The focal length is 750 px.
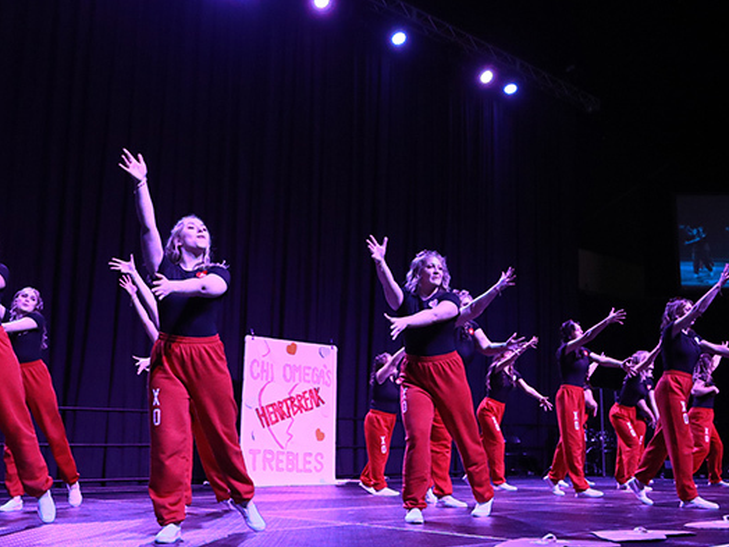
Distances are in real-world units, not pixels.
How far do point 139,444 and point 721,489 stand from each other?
6.90m

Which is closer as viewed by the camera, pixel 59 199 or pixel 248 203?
pixel 59 199

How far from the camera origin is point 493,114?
45.4 feet

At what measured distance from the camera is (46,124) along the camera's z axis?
8.73m

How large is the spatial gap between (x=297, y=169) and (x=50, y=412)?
20.2 ft

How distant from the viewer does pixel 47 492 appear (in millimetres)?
4528

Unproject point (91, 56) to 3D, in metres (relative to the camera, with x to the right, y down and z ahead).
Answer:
(-3.30, -2.62, 9.15)

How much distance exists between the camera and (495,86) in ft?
45.3

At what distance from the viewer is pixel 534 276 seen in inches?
550

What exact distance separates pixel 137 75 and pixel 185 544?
24.3 feet

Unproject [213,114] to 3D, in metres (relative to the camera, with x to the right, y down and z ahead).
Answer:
(-2.02, -2.13, 10.11)

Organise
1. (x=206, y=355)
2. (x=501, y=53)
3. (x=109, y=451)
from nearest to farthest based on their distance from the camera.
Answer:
(x=206, y=355), (x=109, y=451), (x=501, y=53)

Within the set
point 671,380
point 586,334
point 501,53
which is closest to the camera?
point 671,380

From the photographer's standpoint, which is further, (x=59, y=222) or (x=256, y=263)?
(x=256, y=263)

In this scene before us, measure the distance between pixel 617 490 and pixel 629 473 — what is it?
0.84 ft

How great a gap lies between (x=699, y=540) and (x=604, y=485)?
679 cm

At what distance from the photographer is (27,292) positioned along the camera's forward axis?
590 centimetres

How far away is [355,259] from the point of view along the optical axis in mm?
11431

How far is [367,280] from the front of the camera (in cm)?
1151

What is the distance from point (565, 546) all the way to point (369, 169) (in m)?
8.98

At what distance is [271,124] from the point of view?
420 inches

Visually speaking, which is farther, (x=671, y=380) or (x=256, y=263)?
(x=256, y=263)

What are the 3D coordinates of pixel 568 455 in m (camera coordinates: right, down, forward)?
(2.04, 1.82, 7.42)
